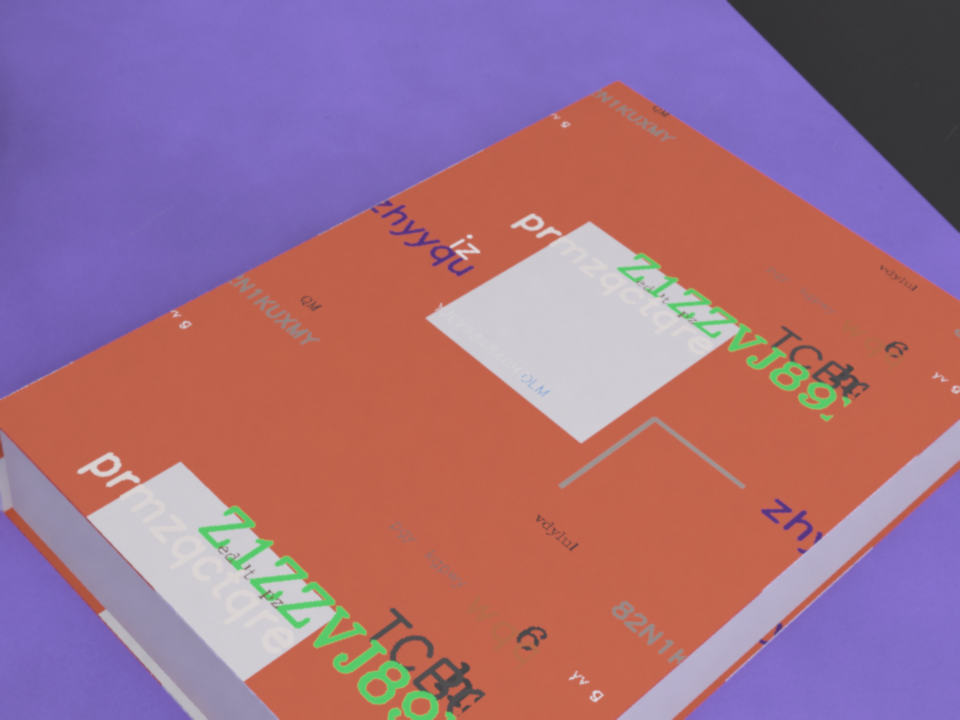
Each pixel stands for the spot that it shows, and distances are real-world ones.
Euclidean distance the spot at [145, 625] to the spot at [616, 537]:
9.7 cm
the spot at [616, 537] z-depth:
30.3 cm
line length the spot at [402, 292] to the spot at [401, 363]:
2.3 cm
measured depth of the spot at [402, 292]:
34.7 cm
range the spot at [8, 123] to the spot at [654, 317]:
20.1 cm
